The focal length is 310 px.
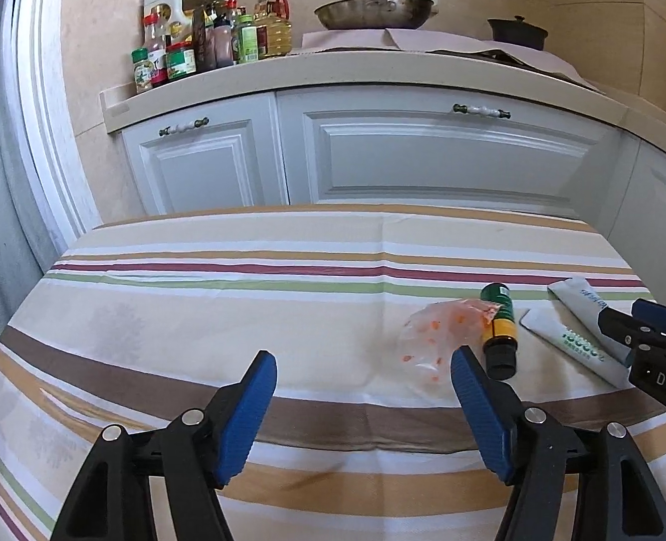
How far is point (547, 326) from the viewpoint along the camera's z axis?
0.595 ft

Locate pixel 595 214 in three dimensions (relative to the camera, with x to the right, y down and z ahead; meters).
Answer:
(0.695, -0.159, 0.585)

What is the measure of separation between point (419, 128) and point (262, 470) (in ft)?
1.92

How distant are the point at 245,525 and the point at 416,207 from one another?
12.97 inches

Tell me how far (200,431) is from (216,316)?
0.526ft

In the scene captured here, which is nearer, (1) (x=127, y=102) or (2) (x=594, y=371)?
(2) (x=594, y=371)

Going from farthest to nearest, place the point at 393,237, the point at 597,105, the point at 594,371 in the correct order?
1. the point at 597,105
2. the point at 393,237
3. the point at 594,371

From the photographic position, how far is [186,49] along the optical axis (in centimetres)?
47.9

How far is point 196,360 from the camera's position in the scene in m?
0.19

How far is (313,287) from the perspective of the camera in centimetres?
24.1

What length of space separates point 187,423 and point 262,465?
84 millimetres

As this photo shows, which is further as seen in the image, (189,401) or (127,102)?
(127,102)

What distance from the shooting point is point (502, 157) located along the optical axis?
1.784 feet

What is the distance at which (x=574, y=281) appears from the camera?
8.17 inches

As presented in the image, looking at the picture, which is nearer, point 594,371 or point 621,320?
point 621,320

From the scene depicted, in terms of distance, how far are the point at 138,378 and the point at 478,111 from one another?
62.6 cm

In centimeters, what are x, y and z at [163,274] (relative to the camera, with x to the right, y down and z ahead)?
(-16.8, 0.4, 27.0)

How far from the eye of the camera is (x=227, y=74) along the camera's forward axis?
46.4 cm

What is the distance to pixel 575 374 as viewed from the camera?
0.490 ft

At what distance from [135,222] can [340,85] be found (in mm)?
414

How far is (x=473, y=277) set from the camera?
0.771 ft

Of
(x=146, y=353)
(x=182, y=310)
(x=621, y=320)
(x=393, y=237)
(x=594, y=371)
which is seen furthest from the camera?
(x=393, y=237)

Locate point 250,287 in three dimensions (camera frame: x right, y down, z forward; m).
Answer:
(-0.068, 0.014, 0.245)
